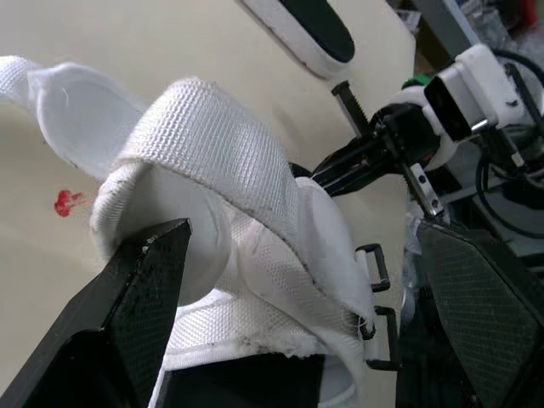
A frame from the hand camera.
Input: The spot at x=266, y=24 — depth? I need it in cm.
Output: 30.1
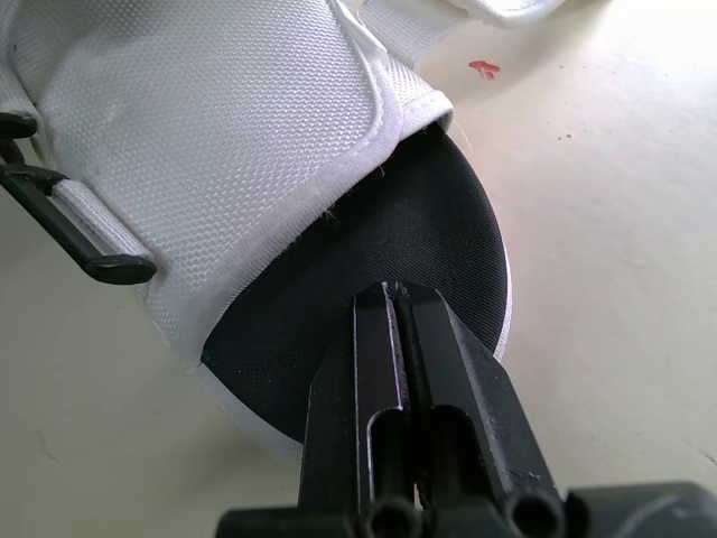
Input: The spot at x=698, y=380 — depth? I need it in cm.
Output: 11.4
